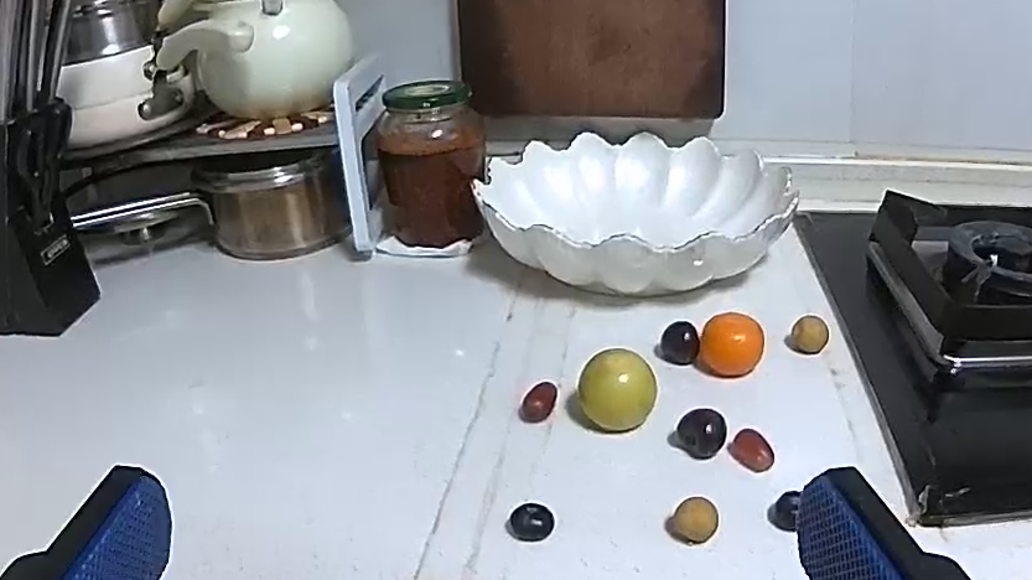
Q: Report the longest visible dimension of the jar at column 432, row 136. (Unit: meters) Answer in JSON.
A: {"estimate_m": 0.152}
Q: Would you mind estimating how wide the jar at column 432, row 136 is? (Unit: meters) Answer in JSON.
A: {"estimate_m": 0.095}
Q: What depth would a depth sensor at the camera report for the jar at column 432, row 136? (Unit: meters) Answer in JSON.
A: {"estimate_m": 0.671}
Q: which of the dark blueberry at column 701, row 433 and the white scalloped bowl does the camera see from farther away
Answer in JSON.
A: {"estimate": "white scalloped bowl"}
